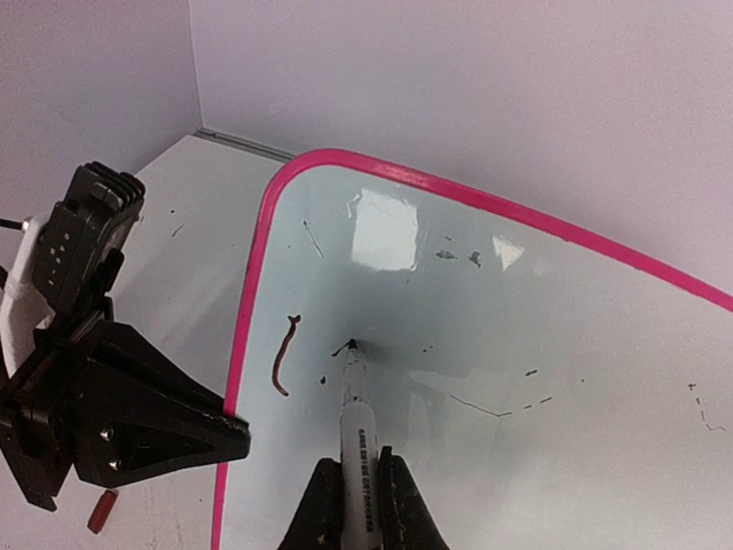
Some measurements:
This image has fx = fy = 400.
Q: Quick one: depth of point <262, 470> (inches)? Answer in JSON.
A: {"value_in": 6.9}
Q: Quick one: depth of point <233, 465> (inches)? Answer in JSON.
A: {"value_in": 7.1}
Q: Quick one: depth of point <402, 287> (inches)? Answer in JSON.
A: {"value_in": 5.6}
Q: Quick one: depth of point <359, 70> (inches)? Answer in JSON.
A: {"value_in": 18.8}
